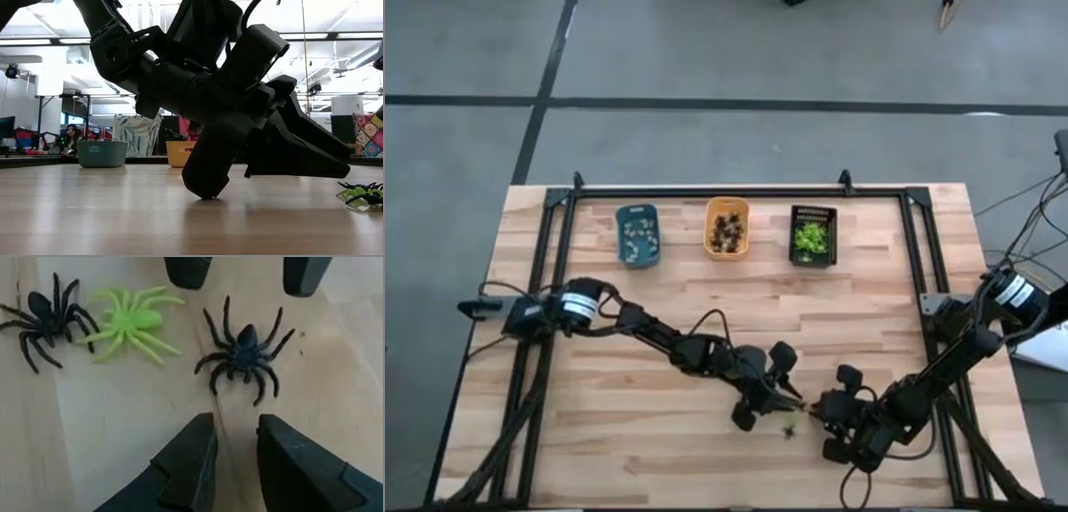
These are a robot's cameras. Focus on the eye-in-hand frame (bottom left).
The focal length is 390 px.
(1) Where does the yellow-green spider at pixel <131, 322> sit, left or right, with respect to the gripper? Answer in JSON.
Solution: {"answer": "left"}
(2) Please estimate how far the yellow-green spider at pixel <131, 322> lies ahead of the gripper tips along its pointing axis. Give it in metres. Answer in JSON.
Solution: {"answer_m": 0.02}
